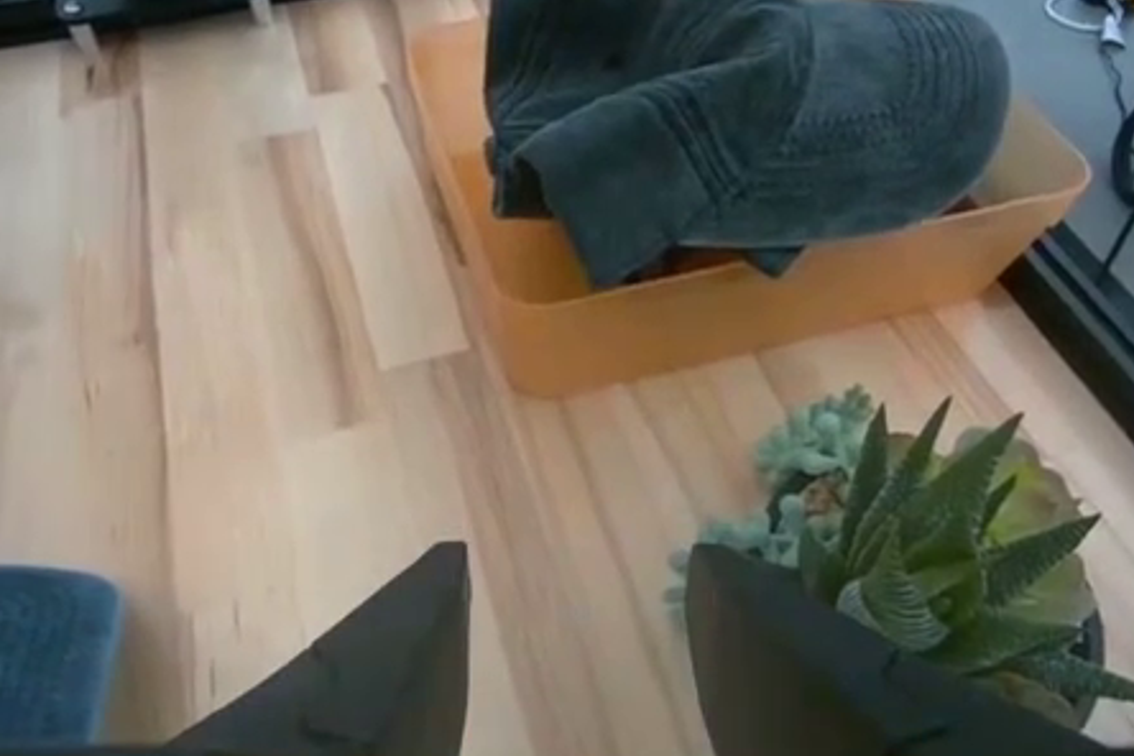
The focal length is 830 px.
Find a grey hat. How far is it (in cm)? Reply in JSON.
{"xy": [744, 116], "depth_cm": 26.8}
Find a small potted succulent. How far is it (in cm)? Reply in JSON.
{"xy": [925, 537], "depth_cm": 19.1}
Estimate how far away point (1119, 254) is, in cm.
153.3
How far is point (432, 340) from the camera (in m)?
0.37
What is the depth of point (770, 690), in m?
0.08
